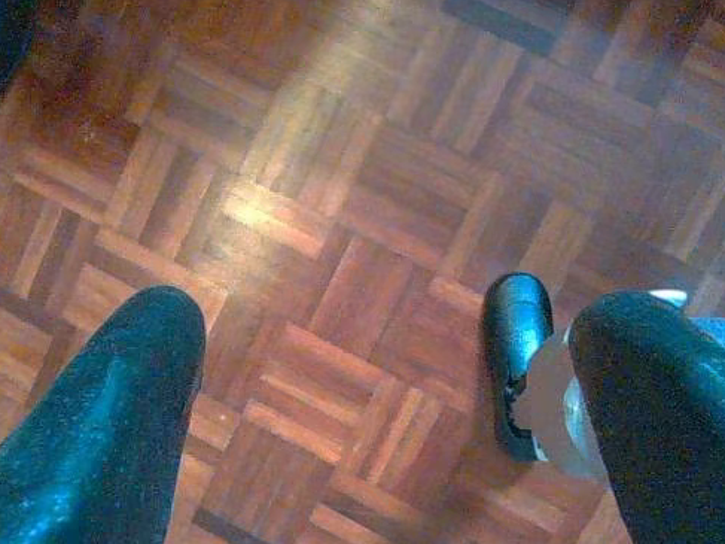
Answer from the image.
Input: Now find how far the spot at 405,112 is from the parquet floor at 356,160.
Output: approximately 71 mm
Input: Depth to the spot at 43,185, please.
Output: approximately 666 mm
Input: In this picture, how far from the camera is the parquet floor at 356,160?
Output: approximately 645 mm
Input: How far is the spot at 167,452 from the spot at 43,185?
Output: approximately 685 mm
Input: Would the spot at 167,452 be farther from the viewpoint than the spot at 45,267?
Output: no
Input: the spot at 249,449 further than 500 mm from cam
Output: yes
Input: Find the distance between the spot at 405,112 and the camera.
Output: approximately 640 mm
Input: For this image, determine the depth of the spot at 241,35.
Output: approximately 649 mm
